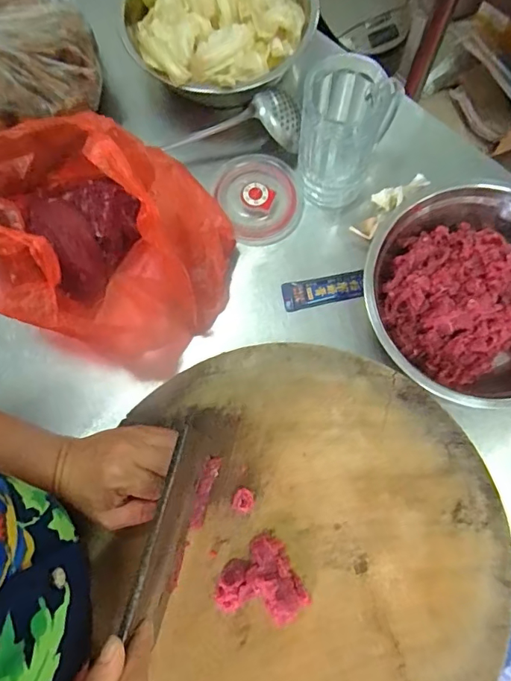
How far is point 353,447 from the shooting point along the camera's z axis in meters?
0.437

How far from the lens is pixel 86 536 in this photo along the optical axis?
0.417 meters

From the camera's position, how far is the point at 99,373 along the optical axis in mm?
518

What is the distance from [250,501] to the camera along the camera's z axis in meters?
0.428

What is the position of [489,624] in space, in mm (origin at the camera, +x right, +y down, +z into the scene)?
(196, 238, 386)

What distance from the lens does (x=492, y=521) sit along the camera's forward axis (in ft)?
1.334

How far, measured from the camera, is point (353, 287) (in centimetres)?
50.7

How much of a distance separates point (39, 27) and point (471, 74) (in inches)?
41.75

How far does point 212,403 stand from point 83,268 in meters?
0.179

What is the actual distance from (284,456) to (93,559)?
0.190 meters

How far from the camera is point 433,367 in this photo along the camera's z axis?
47.5cm

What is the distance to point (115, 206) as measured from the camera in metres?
0.498

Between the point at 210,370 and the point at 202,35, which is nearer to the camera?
the point at 210,370

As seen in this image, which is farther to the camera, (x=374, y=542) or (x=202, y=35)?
(x=202, y=35)

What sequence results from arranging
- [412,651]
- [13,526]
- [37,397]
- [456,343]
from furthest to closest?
[37,397], [456,343], [412,651], [13,526]

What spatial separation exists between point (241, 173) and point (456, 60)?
3.437 ft

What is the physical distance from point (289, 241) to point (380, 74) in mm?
179

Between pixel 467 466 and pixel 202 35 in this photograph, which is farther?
pixel 202 35

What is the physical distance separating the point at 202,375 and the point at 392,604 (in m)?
0.265

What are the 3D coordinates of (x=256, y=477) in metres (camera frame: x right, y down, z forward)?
(0.001, 0.127, 0.439)

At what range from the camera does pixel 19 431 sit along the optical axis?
1.265 feet

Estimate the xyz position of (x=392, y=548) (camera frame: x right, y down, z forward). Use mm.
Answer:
(121, 185, 416)

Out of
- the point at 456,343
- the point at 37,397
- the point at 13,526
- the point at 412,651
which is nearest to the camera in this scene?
the point at 13,526
